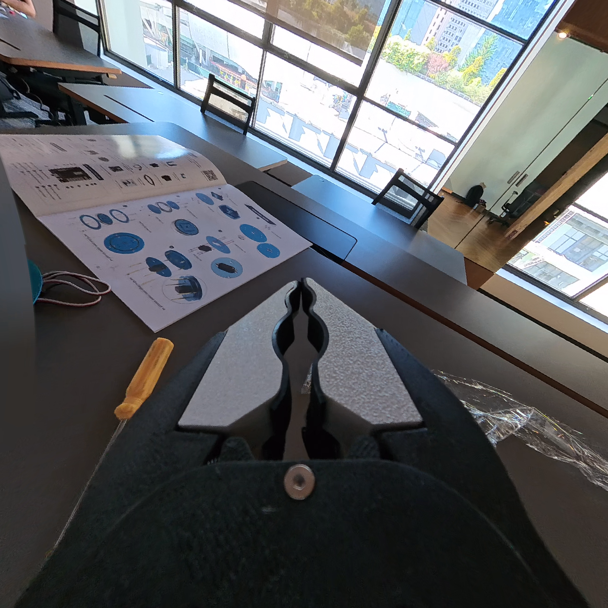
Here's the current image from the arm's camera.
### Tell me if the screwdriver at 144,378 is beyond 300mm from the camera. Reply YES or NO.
NO.

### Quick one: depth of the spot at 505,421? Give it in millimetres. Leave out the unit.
281

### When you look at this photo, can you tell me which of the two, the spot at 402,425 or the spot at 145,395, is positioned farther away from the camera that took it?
spot at 145,395

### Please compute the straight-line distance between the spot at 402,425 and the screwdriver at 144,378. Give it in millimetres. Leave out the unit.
206

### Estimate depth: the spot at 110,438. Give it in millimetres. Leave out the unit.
173

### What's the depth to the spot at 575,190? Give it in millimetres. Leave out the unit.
2109

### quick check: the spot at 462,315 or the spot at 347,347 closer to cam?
spot at 347,347

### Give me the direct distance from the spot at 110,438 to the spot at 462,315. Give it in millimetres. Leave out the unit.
500

